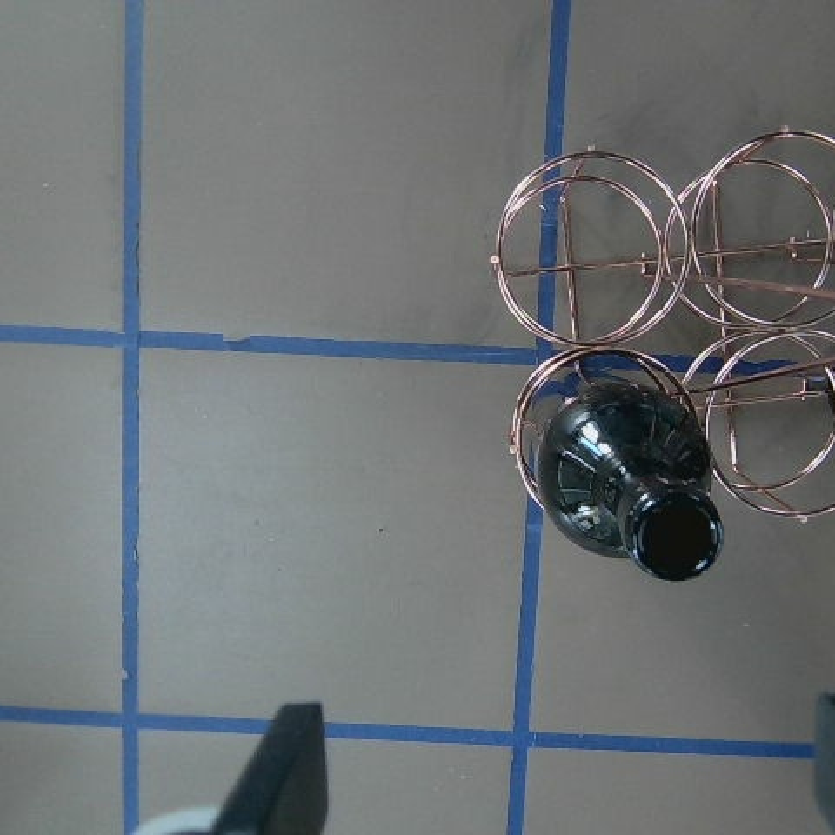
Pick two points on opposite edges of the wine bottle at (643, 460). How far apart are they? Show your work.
Real size ≈ 7.0 cm
Edge pixels: (606, 554), (670, 396)
Size in pixels = √((670 − 606)² + (554 − 396)²) = 170 px
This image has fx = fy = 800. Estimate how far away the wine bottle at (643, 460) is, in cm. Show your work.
Distance = focal length × real size / size in pixels = 800 × 7.0 / 170 = 32.9 cm
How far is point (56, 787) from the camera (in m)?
0.508
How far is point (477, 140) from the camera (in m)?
0.464
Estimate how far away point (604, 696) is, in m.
0.502
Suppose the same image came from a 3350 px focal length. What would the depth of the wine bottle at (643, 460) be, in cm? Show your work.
Distance = focal length × real size / size in pixels = 3350 × 7.0 / 170 = 137.9 cm
